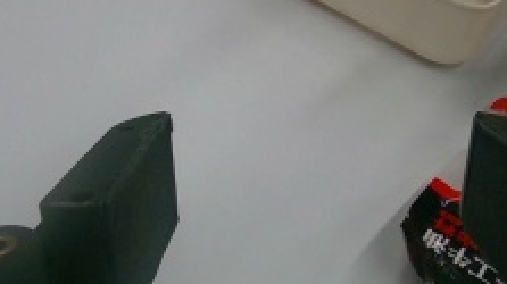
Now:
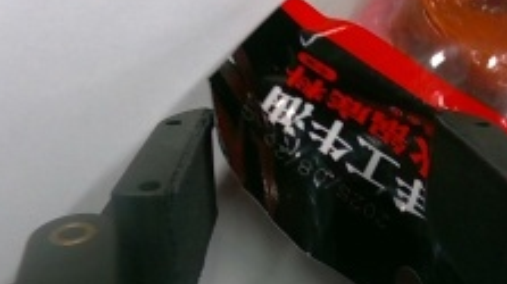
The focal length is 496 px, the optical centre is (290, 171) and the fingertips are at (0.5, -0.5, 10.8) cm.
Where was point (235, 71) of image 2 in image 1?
[409, 221]
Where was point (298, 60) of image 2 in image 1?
[440, 214]
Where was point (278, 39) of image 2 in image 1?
[429, 204]
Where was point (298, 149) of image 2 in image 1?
[442, 261]
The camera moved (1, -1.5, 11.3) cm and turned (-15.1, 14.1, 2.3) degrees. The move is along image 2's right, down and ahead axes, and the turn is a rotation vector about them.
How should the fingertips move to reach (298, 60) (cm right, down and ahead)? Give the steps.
In image 1: (440, 214)
Lens distortion: small, but the parallax is too slight for a reliable depth
Depth ≈ 10.8 cm
Right of the camera = (x - centre x) * depth / focal length = (298 - 290) * 10.8 / 496 = 0.2 cm
Down from the camera = (y - centre y) * depth / focal length = (60 - 171) * 10.8 / 496 = -2.4 cm
From the fingertips = (right, down, depth) - fingertips = (0.2, -2.4, 10.8) - (0.5, -0.5, 10.8) = (-0.3, -1.9, 0.0) cm
Is that point where the fingertips would close? no
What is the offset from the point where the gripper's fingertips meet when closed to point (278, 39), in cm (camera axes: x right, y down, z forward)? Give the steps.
In image 1: (429, 204)
Lens distortion: small, but the parallax is too slight for a reliable depth
Depth ≈ 10.6 cm
Right of the camera = (x - centre x) * depth / focal length = (278 - 290) * 10.6 / 496 = -0.3 cm
Down from the camera = (y - centre y) * depth / focal length = (39 - 171) * 10.6 / 496 = -2.8 cm
From the fingertips = (right, down, depth) - fingertips = (-0.3, -2.8, 10.6) - (0.5, -0.5, 10.8) = (-0.8, -2.3, -0.2) cm
Is that point where the fingertips would close? no
